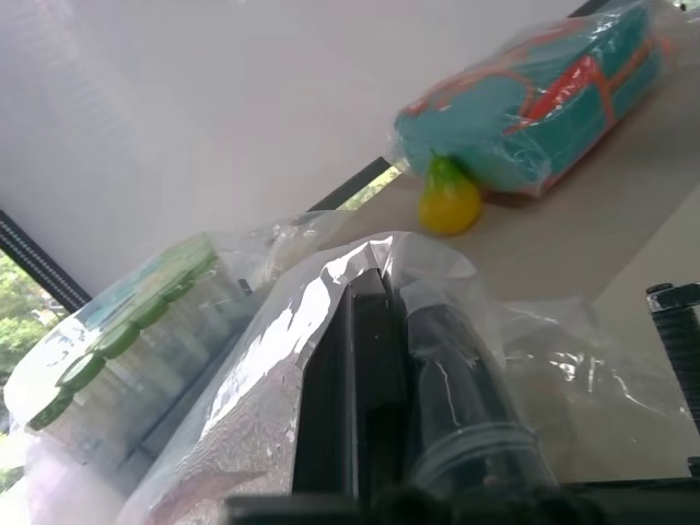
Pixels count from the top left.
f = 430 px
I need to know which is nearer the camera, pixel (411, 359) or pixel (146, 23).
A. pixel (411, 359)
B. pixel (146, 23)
A

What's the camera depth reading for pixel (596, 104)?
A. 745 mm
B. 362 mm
B

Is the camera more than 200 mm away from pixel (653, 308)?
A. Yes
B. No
B

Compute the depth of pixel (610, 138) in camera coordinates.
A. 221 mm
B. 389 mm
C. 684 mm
B

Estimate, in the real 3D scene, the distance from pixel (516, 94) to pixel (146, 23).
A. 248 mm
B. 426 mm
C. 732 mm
B

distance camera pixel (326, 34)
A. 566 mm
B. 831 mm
A

